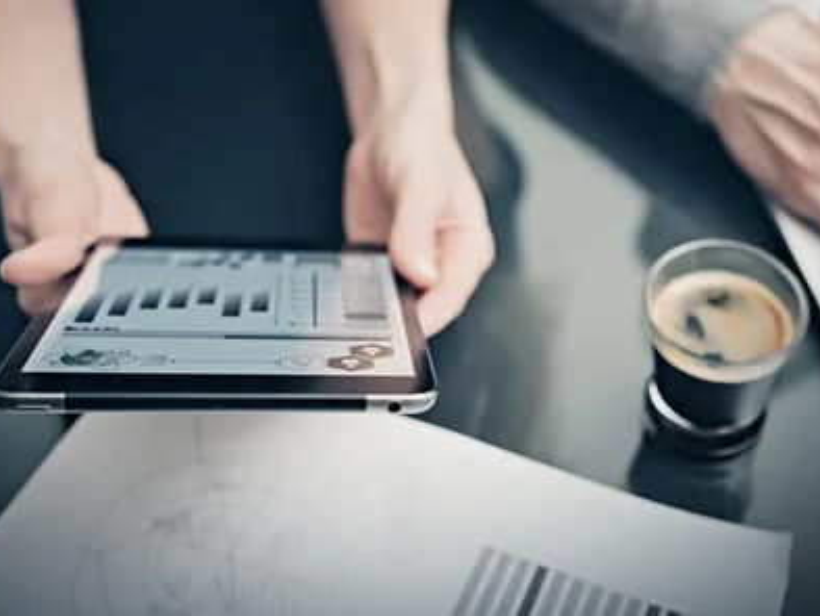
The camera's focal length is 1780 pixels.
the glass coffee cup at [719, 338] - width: 62 mm
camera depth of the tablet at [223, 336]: 711 mm
